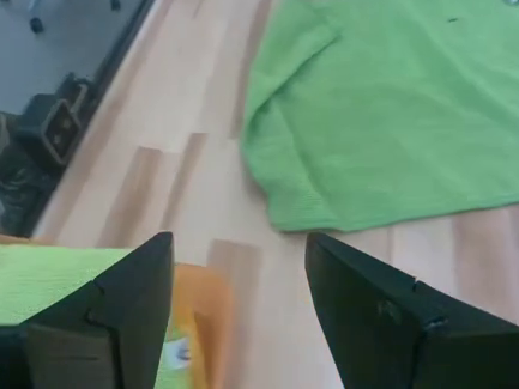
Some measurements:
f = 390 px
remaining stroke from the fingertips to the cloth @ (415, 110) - 267 mm
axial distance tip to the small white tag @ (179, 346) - 68 mm
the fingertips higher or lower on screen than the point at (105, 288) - Higher
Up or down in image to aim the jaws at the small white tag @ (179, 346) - Down
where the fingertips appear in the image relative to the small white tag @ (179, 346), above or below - Above
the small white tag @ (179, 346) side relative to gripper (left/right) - Left
